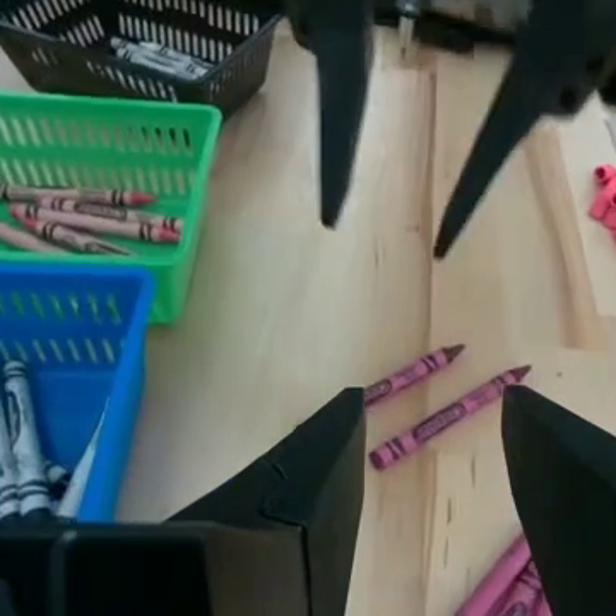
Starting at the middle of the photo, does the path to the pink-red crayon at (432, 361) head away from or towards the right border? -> towards
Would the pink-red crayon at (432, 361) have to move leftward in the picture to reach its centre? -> yes
